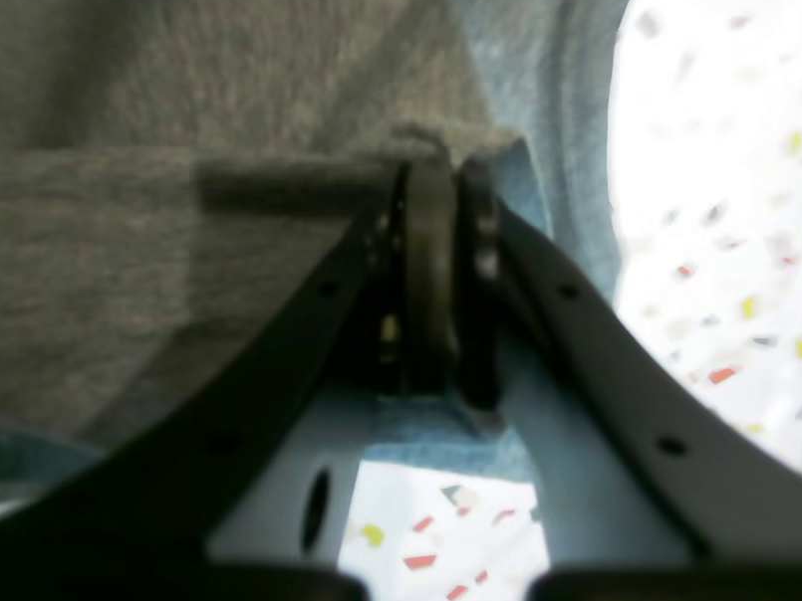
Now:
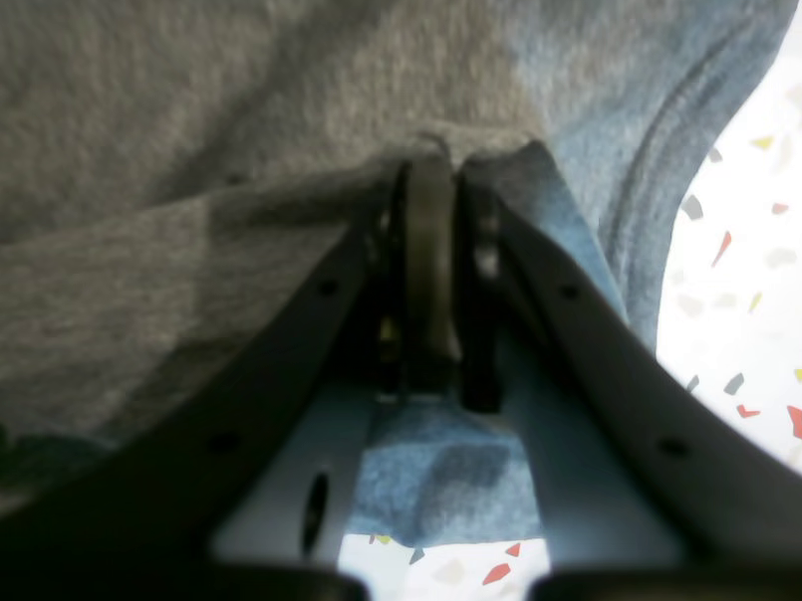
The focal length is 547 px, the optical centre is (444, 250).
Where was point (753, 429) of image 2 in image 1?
[735, 260]
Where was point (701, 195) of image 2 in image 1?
[658, 5]
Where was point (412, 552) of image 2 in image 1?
hidden
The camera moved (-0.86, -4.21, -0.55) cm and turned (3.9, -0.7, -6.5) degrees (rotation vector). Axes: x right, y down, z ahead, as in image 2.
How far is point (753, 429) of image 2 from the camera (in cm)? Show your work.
Same point in image 1: (735, 260)
Lens distortion: small
Without the rotation = (735, 260) rotated by (-3.9, 0.7, 6.5) degrees = (740, 331)
Shift in y = 331 - 429 = -98 px
Pixels from centre = 331 - 250 = 81 px
Depth = (focal length · move down - pixels from centre · move ahead) / shift = (547 · (-4.21) - 81 · (-0.55)) / (-98) = (-2302.87 - (-44.55)) / (-98) = -2258.32 / (-98) = 23.0 cm
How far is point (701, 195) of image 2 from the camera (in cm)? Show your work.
Same point in image 1: (658, 5)
Lens distortion: small
Without the rotation = (658, 5) rotated by (-3.9, 0.7, 6.5) degrees = (684, 73)
Shift in y = 73 - 195 = -122 px
Pixels from centre = 73 - 250 = -177 px
Depth = (focal length · move down - pixels from centre · move ahead) / shift = (547 · (-4.21) - (-177) · (-0.55)) / (-122) = (-2302.87 - 97.35) / (-122) = -2400.22 / (-122) = 19.7 cm
